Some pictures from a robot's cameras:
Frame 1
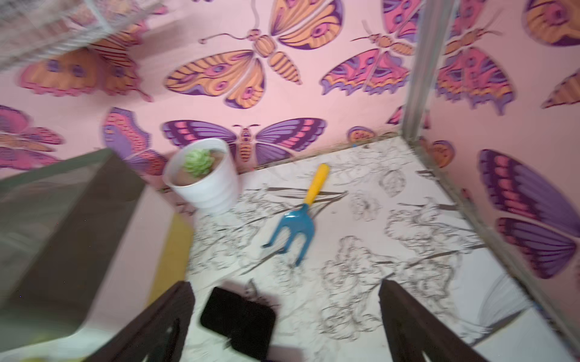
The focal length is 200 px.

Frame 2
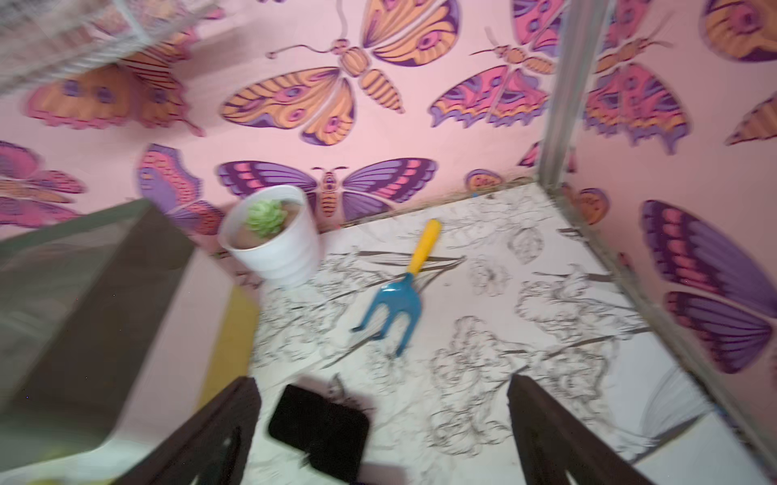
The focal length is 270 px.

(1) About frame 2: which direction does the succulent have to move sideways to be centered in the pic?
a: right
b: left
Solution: a
